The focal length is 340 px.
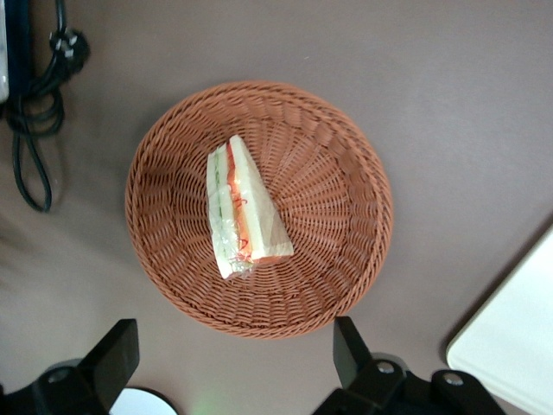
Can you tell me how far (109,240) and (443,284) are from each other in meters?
0.44

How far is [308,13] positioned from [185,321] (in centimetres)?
41.8

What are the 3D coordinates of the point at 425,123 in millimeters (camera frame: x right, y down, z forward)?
(161, -98, 367)

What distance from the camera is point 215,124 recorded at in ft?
1.22

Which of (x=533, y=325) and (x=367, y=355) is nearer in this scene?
(x=367, y=355)

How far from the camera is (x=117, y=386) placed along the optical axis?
0.408ft

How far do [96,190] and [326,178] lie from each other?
0.29 meters

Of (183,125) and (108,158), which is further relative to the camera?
(108,158)

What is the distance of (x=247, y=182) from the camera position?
1.074 feet

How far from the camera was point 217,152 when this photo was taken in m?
0.37

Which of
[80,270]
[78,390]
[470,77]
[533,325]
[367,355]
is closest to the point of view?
[78,390]

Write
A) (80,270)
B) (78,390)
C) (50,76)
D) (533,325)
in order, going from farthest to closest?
(80,270)
(533,325)
(50,76)
(78,390)

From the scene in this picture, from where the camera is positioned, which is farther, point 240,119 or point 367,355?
point 240,119

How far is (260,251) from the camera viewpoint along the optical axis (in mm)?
294

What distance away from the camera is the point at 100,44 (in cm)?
37.8

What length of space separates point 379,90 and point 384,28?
0.200 ft

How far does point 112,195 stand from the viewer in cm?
43.0

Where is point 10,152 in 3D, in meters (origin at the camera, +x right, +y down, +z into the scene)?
(-0.343, -0.076, 0.426)

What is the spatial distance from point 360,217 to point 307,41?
0.652 ft

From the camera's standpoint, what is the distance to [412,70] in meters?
0.35

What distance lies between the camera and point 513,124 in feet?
1.18

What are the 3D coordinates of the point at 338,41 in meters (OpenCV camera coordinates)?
(0.063, -0.181, 0.353)

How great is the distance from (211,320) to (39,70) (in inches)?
14.05
